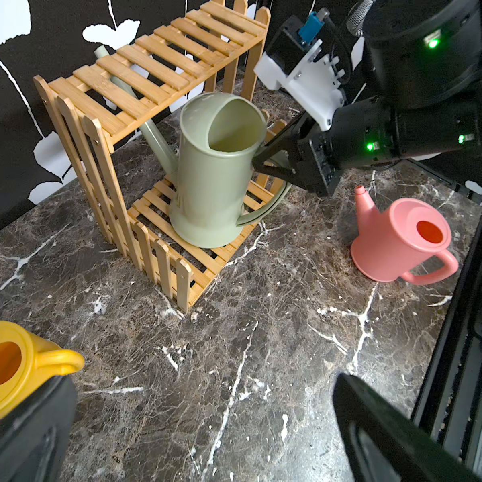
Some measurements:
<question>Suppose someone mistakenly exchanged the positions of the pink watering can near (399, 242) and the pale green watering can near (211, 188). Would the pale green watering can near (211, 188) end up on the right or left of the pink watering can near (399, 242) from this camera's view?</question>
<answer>right</answer>
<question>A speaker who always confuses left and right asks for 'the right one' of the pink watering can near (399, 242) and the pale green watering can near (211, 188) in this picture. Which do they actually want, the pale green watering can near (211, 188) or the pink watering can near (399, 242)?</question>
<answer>the pale green watering can</answer>
